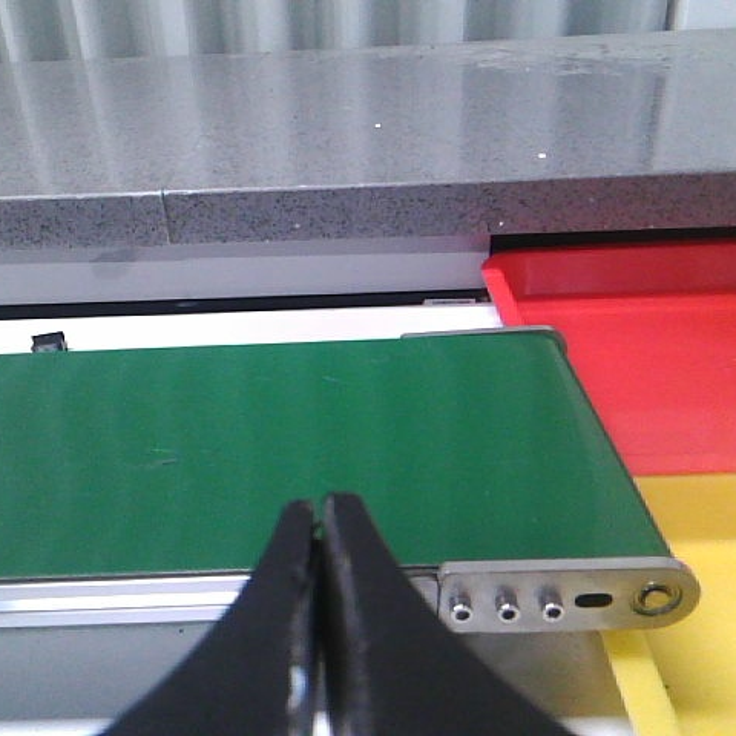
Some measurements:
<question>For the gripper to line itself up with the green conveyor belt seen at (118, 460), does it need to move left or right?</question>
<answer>left</answer>
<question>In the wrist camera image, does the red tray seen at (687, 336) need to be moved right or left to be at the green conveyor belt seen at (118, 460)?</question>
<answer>left</answer>
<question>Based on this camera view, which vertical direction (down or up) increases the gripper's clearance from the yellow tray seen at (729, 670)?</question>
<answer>up</answer>
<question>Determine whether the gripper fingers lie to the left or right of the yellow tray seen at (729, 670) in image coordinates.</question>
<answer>left</answer>
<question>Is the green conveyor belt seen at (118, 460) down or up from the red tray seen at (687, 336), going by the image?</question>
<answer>down</answer>
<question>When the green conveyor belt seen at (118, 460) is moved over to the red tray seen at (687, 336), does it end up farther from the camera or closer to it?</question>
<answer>farther</answer>
